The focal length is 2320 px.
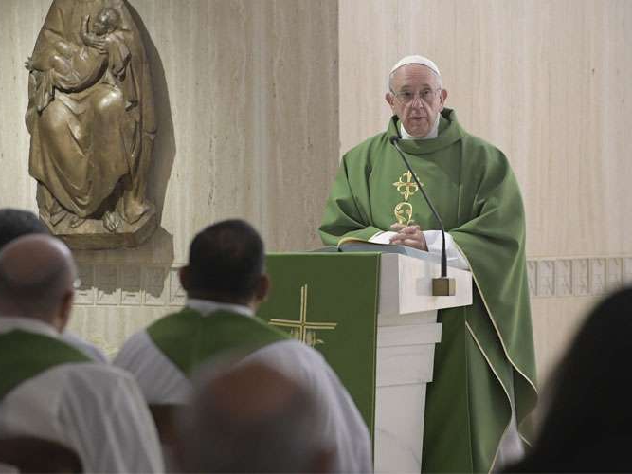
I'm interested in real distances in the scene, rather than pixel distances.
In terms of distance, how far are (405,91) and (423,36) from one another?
14.1ft

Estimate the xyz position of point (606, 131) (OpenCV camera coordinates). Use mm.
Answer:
(2132, -774, 17025)

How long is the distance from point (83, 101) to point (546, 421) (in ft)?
39.0

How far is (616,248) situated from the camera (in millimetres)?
17134

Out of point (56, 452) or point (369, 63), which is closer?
point (56, 452)

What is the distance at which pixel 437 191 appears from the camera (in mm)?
11115

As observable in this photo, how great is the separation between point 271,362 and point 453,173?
5.81 metres

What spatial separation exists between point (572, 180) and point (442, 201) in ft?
19.1

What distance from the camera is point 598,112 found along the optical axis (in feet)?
55.6

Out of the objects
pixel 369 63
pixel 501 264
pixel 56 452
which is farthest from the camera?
pixel 369 63

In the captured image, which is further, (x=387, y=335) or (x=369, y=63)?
(x=369, y=63)

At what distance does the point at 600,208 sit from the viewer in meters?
17.0

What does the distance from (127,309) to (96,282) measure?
0.34 m

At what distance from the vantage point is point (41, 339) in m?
4.79

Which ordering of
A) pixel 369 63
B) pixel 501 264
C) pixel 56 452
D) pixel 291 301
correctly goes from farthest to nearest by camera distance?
pixel 369 63 → pixel 501 264 → pixel 291 301 → pixel 56 452

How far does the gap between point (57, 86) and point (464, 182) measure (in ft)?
16.7

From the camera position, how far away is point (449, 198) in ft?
36.4

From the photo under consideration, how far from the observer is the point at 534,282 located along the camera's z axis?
16448 mm

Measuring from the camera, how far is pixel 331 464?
15.5 ft

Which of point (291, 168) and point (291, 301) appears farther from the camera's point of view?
point (291, 168)

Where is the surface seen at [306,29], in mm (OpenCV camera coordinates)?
(-59, -1280, 14367)

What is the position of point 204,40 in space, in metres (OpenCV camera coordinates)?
(-0.73, -1.28, 15.14)

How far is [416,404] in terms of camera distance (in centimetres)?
955
